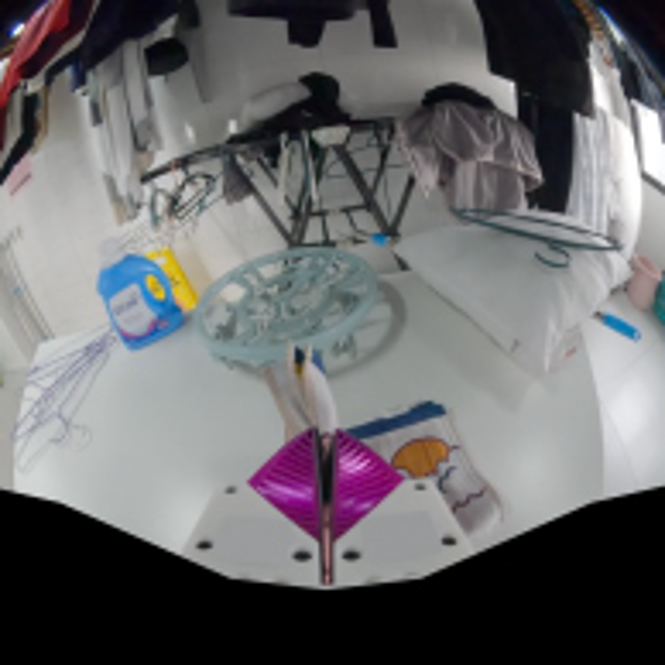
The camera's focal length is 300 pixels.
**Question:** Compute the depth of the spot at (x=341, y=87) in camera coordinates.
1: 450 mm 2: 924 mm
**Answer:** 2

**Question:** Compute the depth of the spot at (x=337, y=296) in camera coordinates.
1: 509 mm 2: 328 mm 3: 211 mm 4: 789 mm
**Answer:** 1

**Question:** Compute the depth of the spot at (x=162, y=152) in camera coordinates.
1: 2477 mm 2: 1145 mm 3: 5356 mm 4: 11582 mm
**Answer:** 2

